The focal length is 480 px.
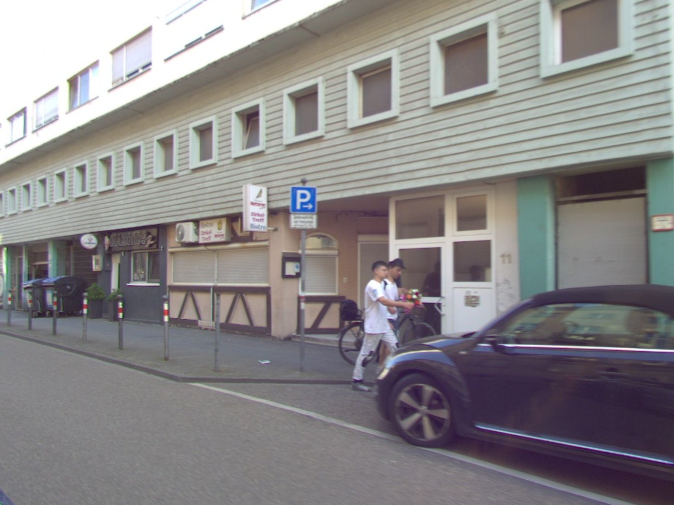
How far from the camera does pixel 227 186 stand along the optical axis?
12.2 metres

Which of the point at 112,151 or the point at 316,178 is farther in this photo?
the point at 112,151

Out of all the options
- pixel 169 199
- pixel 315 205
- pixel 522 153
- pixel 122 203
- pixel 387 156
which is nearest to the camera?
pixel 522 153

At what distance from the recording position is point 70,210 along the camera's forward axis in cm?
1874

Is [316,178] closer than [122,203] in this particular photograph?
Yes

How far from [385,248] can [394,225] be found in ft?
7.27

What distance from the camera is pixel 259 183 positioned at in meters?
11.3

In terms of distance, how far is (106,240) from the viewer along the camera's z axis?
55.9ft

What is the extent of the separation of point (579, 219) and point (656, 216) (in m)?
1.08

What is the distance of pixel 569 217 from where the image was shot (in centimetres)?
696

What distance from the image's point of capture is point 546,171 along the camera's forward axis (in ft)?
22.7

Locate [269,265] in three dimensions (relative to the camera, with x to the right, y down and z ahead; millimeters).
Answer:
(-1560, 304, 11492)

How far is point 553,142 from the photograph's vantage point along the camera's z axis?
21.9ft

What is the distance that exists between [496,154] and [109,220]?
530 inches

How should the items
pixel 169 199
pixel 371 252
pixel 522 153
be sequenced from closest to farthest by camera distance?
pixel 522 153, pixel 371 252, pixel 169 199

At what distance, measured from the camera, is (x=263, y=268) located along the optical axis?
11.7 metres

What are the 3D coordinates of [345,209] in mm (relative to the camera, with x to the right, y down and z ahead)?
(191, -948, 11069)

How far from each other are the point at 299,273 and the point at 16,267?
19.1 metres

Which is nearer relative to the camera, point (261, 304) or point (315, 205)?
point (315, 205)

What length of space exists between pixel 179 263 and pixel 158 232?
4.22ft

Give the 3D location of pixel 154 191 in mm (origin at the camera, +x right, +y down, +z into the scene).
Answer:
(-5266, -1709, 14594)

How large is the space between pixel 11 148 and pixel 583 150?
86.9ft

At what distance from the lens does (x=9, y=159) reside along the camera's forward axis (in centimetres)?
2470
